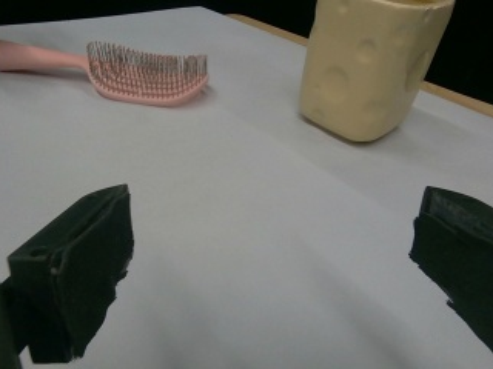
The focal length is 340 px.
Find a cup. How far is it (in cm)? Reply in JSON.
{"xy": [376, 36], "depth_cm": 23.4}
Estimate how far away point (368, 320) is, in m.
0.162
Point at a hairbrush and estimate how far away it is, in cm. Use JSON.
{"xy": [137, 77], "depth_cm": 33.0}
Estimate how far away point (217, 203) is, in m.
0.220
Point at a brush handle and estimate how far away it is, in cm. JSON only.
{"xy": [11, 56], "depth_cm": 33.5}
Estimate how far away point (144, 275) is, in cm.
17.3
